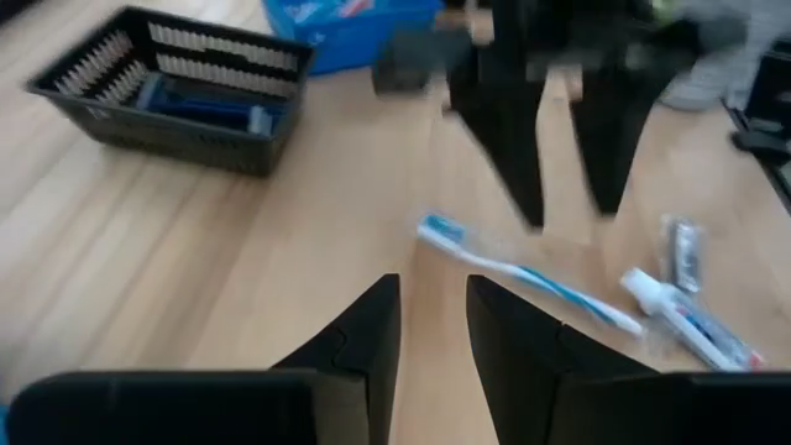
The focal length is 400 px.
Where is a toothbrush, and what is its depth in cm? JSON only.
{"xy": [440, 230], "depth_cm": 28.7}
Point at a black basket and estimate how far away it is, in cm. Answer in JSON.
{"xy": [146, 41], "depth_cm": 31.5}
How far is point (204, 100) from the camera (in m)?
0.318
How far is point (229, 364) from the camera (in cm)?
21.4
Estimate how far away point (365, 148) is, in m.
0.326
